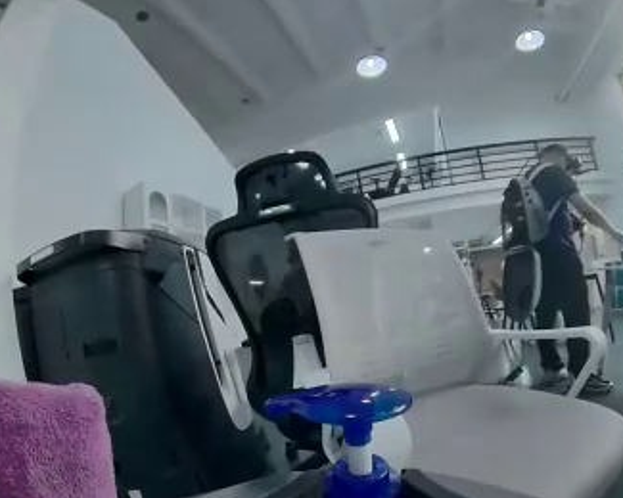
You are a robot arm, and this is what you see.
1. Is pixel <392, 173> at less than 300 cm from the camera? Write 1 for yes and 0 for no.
0
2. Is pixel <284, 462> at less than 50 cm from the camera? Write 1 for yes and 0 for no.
0
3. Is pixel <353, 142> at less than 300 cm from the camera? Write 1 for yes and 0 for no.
0
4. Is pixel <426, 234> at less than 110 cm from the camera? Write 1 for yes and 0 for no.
1
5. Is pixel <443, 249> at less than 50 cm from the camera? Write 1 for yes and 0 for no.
0
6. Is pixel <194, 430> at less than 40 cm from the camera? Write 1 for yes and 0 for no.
0
